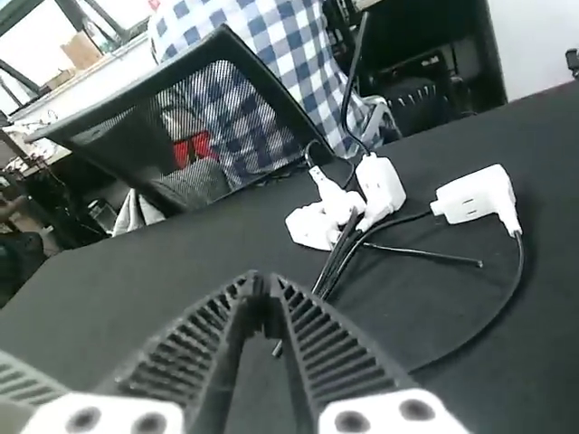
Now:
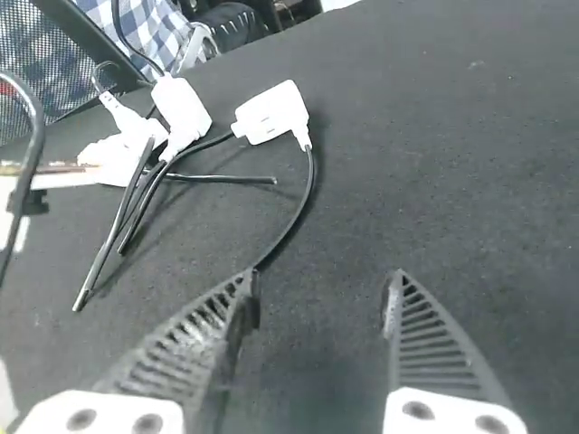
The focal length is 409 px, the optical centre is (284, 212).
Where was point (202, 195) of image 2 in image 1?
[397, 268]
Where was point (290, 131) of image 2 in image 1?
[495, 214]
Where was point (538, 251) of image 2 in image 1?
out of view
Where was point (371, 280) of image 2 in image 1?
out of view
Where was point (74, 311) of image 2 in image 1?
[274, 356]
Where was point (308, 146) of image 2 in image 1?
[518, 231]
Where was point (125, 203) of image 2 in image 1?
[328, 265]
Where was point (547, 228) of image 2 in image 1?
out of view
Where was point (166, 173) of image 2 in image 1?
[363, 242]
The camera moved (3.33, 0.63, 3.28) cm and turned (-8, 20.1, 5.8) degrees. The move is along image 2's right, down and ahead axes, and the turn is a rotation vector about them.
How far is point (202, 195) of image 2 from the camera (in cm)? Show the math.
Same point in image 1: (397, 268)
Lens distortion: small
With the camera's turn undone = (397, 268) rotated by (8, -20.1, -5.8) degrees = (252, 205)
Disparity in x = 252 - 202 = 50 px
Pixels from centre = 252 - 284 = -32 px
Depth = (focal length * move right - pixels from centre * move ahead) / disparity = (409 * 3.33 - (-32) * 3.28) / 50 = (1361.97 - (-104.96)) / 50 = 1466.93 / 50 = 29.3 cm
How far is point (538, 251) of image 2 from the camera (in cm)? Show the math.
Same point in image 1: out of view, so can't triangulate
Depth by eye: about 19.0 cm
